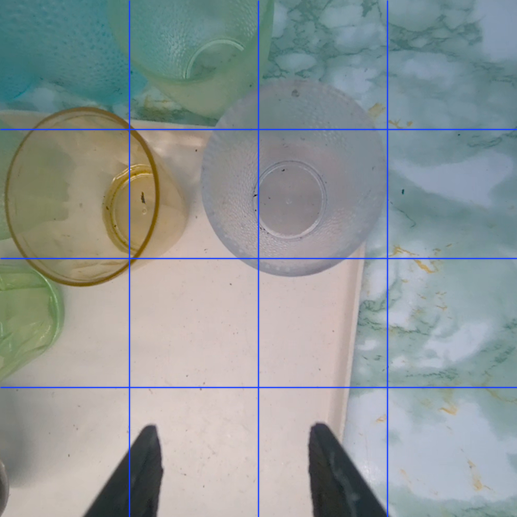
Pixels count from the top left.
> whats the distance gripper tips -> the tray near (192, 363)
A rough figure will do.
14 cm
